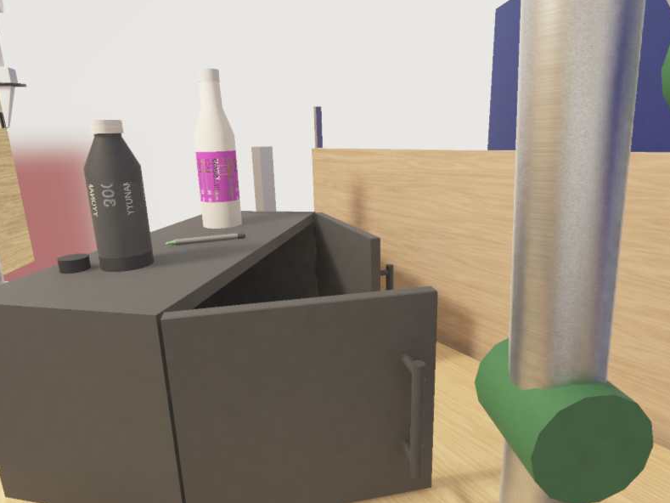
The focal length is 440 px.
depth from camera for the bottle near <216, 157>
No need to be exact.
65 centimetres

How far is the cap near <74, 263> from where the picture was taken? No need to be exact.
47 centimetres

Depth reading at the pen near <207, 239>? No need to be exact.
59 centimetres

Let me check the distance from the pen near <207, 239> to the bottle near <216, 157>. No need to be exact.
14 centimetres

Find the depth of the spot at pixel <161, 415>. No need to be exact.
37 centimetres

